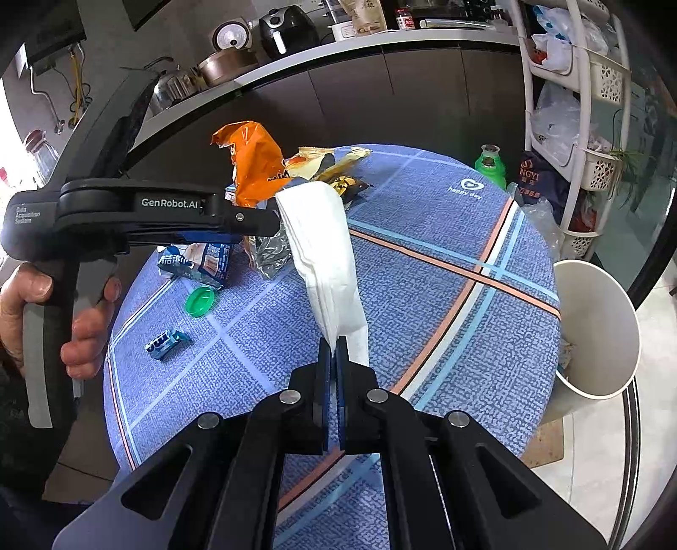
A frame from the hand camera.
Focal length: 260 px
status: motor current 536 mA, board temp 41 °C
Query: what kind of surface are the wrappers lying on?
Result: they're on a round table with a blue patterned cover that has stripes.
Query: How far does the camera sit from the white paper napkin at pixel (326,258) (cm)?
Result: Looks like 12.2 cm.
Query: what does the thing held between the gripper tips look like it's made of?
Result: soft paper or tissue
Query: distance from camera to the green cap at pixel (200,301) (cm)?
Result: Around 25.9 cm.
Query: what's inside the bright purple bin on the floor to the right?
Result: the bin on the right is white or cream, not purple.
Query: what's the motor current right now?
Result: 536 mA
